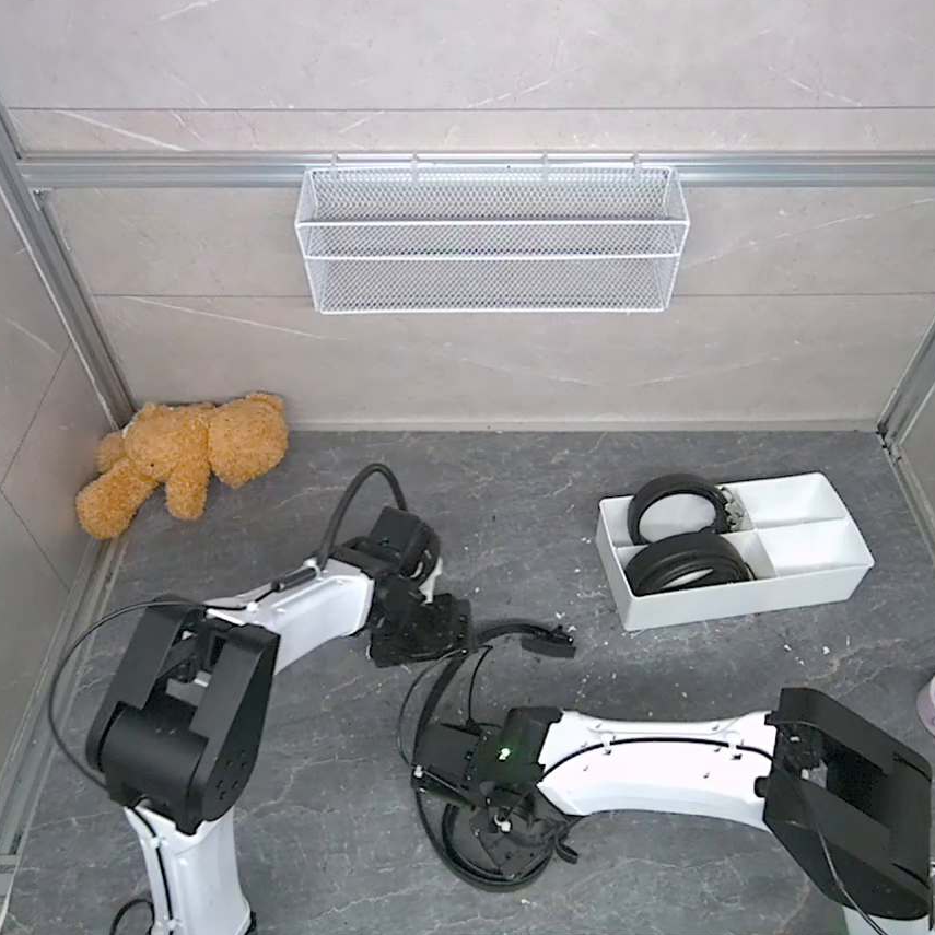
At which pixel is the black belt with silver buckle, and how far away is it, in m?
(666, 486), 1.030 m
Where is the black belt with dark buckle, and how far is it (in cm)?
(669, 561), 93.9 cm
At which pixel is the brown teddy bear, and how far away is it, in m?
(177, 446), 1.078 m
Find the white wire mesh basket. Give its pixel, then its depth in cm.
(363, 252), 95.6 cm
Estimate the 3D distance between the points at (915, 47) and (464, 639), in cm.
79.9
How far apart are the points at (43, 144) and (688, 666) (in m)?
0.984
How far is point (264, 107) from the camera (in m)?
0.892
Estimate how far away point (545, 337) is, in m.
1.154
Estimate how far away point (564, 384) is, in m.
1.214
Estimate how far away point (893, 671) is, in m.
0.980
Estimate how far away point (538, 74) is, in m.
0.864
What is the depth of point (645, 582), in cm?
95.1
